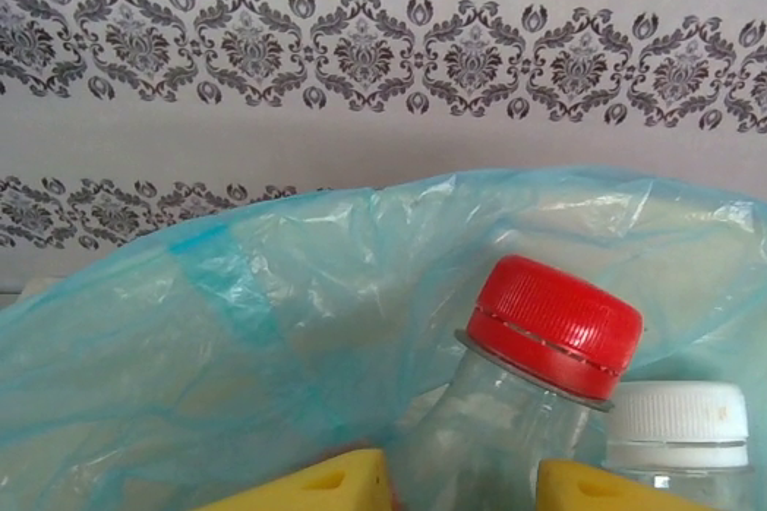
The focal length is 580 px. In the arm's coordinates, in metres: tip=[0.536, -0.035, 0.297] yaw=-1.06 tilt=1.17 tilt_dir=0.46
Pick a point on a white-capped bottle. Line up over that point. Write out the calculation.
White-capped bottle: pixel (676, 425)
Where the gripper would land: (456, 509)
Gap right in the picture ≈ 0.046 m
Gap up in the picture ≈ 0.018 m
Picture right, in the arm's axes = (cos(yaw), sin(yaw)) = (cos(-1.06), sin(-1.06)) = (0.489, -0.872)
Picture up, in the arm's axes = (-sin(yaw), cos(yaw)) = (0.872, 0.489)
Move = gap right * picture right + gap up * picture up = 0.046 * (0.489, -0.872) + 0.018 * (0.872, 0.489) = (0.038, -0.031) m
Goal = tip + move = (0.536, -0.035) + (0.038, -0.031) = (0.574, -0.066) m
Length of the move = sqrt(0.038^2 + (-0.031)^2) = 0.049 m
Lined up already (within 0.02 m)? 0.049 >= 0.02, so no
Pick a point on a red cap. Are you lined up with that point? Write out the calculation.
Red cap: pixel (555, 328)
Where the gripper would land: (456, 509)
Gap right in the picture ≈ 0.014 m
Gap up in the picture ≈ 0.021 m
Picture right, in the arm's axes = (cos(yaw), sin(yaw)) = (cos(-1.06), sin(-1.06)) = (0.489, -0.872)
Picture up, in the arm's axes = (-sin(yaw), cos(yaw)) = (0.872, 0.489)
Move = gap right * picture right + gap up * picture up = 0.014 * (0.489, -0.872) + 0.021 * (0.872, 0.489) = (0.025, -0.002) m
Goal = tip + move = (0.536, -0.035) + (0.025, -0.002) = (0.561, -0.037) m
Length of the move = sqrt(0.025^2 + (-0.002)^2) = 0.025 m
Lined up (within 0.02 m)? 0.025 >= 0.02, so no
